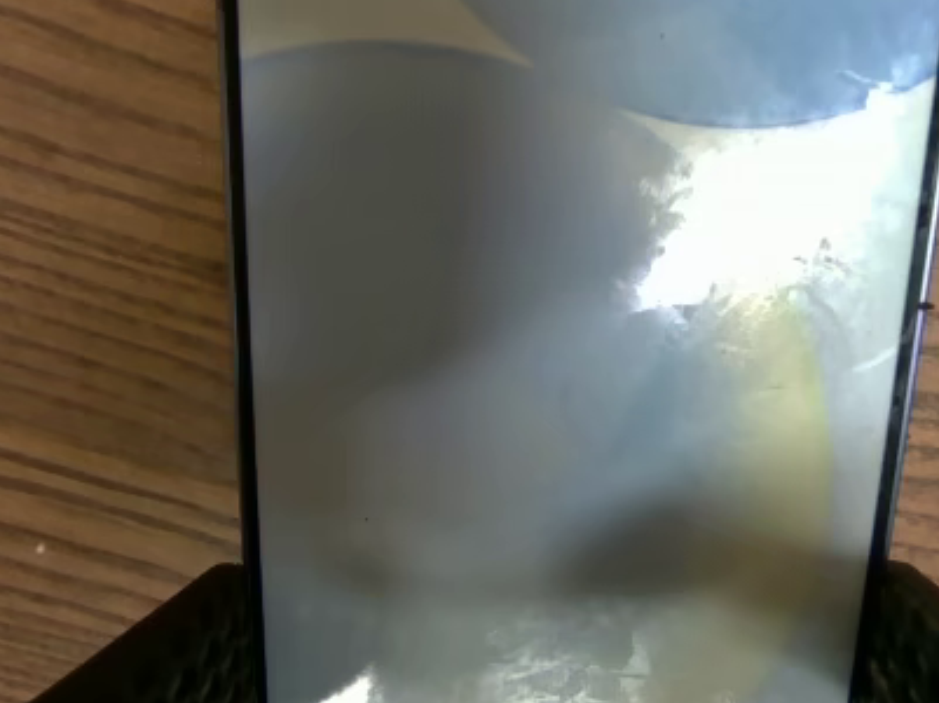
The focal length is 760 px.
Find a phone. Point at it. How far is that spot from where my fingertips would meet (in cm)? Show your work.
Where the fingertips would meet: at (528, 611), depth: about 9.5 cm
Phone: at (581, 270), depth: about 8.0 cm
Forward = object depth - fingertip depth = 8.0 - 9.5 = -1.5 cm
Right of the fingertips: about 0.6 cm
Down from the fingertips: about -4.1 cm
Total distance = sqrt(forward^2 + right^2 + down^2) = sqrt((-1.5)^2 + 0.6^2 + (-4.1)^2) = 4.4 cm
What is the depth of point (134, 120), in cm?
12.1
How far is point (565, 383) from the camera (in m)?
0.082
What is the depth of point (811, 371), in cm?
8.1
